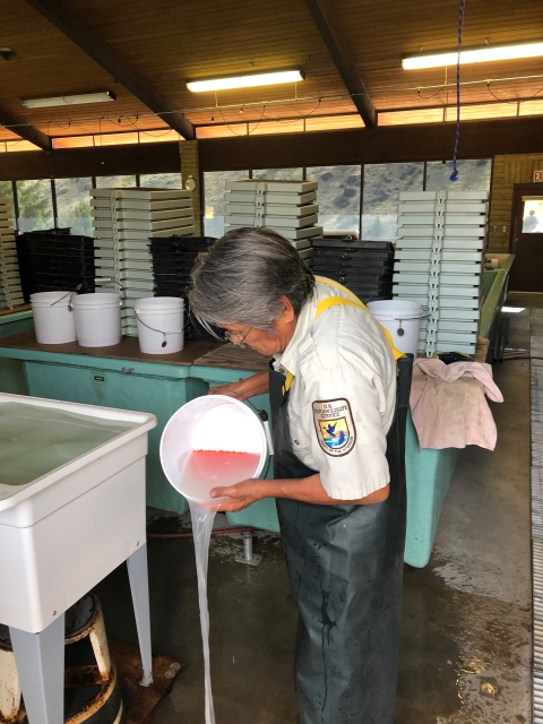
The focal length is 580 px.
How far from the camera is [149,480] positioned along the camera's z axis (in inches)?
119

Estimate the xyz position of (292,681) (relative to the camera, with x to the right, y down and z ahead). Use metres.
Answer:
(0.07, 1.08, 1.97)

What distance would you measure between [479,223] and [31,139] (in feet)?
37.1

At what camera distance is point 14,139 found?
39.5 feet

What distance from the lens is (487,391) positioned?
2346 mm

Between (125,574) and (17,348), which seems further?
(17,348)

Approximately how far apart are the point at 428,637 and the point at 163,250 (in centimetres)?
222

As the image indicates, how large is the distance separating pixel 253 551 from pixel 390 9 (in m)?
6.42

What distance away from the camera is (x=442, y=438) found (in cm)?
227

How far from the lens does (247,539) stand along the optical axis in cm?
263

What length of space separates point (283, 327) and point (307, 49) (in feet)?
24.2

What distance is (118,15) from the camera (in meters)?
7.20

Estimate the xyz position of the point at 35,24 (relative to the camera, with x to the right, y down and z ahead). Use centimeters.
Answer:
(-305, -437, 752)

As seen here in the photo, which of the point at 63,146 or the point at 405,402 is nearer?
the point at 405,402

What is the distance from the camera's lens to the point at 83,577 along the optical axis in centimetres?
142

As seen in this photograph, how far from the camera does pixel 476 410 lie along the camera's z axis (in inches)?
90.3

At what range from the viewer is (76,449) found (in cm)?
147

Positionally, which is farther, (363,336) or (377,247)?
(377,247)

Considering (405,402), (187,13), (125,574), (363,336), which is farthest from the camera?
(187,13)

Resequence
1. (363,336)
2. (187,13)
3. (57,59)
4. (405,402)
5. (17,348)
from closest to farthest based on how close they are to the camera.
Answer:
(363,336) → (405,402) → (17,348) → (187,13) → (57,59)

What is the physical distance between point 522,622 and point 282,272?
181 cm

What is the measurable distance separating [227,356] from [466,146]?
813 centimetres

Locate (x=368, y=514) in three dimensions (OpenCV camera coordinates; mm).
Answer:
(233, 367, 1402)
